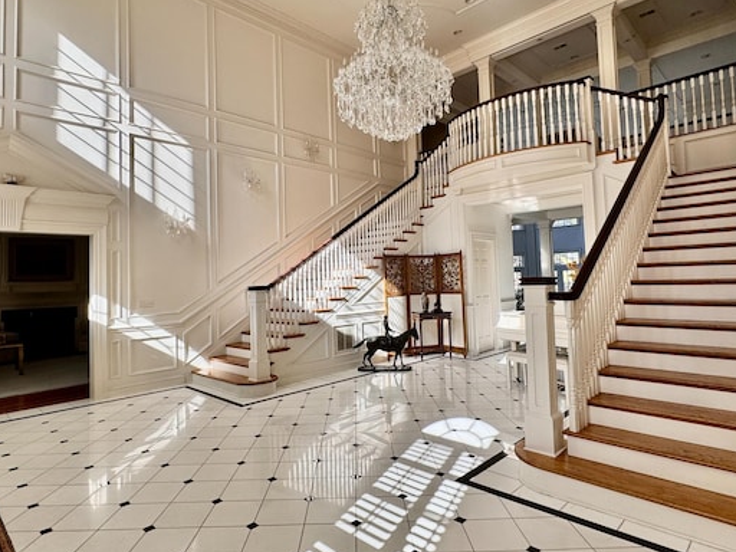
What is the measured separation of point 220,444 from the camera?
3877 millimetres

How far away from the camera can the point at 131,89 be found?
575cm

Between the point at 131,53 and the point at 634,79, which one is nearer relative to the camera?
the point at 131,53

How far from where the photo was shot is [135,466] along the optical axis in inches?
135

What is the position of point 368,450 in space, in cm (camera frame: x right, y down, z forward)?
(0, 152, 371)

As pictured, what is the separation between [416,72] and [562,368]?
364cm

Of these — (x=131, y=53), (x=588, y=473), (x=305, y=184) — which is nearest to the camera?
(x=588, y=473)

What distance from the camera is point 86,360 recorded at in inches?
324

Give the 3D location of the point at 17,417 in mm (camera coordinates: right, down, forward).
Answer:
(-3995, 1606, 4654)

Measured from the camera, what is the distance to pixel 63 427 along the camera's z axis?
4.34 m

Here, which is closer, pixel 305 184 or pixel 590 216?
pixel 590 216

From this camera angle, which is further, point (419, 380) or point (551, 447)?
point (419, 380)

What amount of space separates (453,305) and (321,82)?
17.2ft

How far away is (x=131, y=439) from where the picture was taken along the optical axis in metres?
4.03

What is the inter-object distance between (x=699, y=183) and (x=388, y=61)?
4281mm

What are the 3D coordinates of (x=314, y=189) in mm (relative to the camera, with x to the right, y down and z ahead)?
(-1086, -1744, 8182)

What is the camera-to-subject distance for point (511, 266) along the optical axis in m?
8.95

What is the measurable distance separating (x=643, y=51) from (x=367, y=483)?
10.5m

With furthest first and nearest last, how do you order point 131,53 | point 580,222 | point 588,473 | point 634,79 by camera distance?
point 580,222 → point 634,79 → point 131,53 → point 588,473

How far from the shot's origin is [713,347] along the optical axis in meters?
3.41

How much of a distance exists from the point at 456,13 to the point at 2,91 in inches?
293

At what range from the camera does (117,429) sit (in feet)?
14.1

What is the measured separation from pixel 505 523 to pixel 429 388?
118 inches
